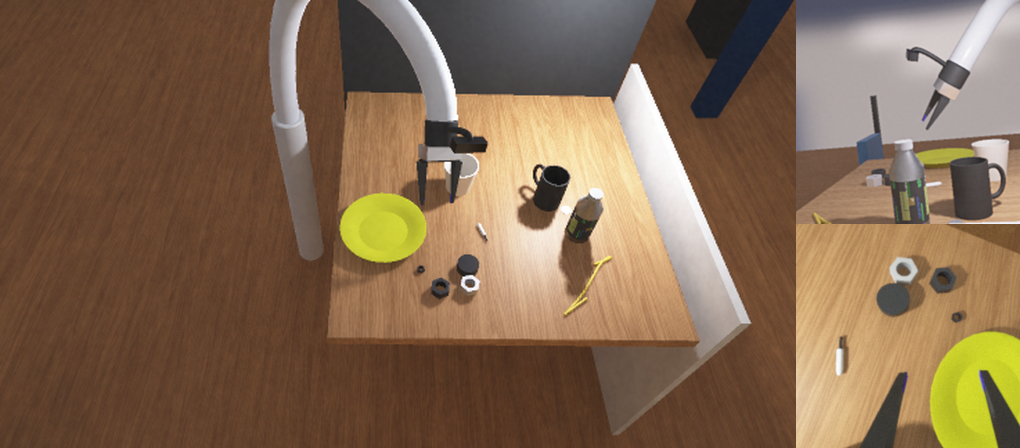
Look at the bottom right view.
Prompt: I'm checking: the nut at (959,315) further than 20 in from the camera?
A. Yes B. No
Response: B

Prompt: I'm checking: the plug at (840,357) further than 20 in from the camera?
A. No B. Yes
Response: A

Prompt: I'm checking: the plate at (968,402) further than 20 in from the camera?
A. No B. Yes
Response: A

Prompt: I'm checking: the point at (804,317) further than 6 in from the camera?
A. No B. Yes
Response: B

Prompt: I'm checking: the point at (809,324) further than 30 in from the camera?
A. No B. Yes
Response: A

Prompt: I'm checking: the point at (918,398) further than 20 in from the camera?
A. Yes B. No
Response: B

